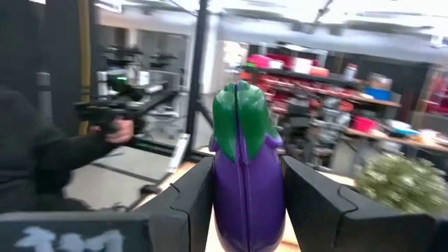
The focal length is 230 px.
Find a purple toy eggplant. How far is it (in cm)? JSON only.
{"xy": [246, 178], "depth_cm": 8.2}
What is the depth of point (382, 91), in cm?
322.9
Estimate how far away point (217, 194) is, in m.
0.09
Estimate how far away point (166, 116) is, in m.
3.49
